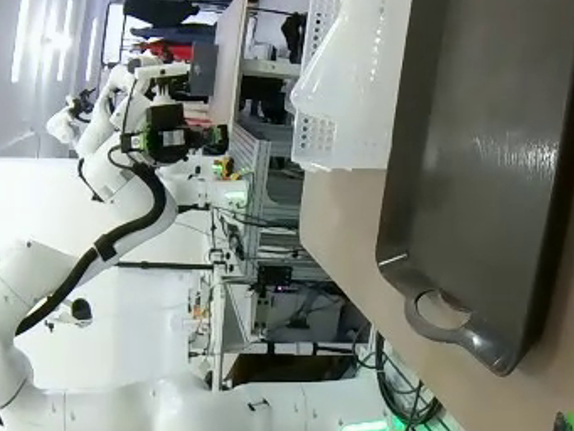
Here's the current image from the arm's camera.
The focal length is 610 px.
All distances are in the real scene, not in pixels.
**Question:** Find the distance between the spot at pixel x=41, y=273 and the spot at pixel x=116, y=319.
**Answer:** Roughly 87.8 inches.

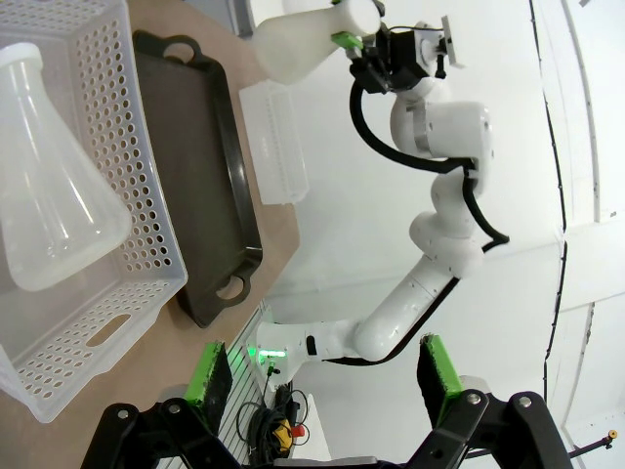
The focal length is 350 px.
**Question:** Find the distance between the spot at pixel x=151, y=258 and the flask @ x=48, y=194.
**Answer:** Roughly 5.7 inches.

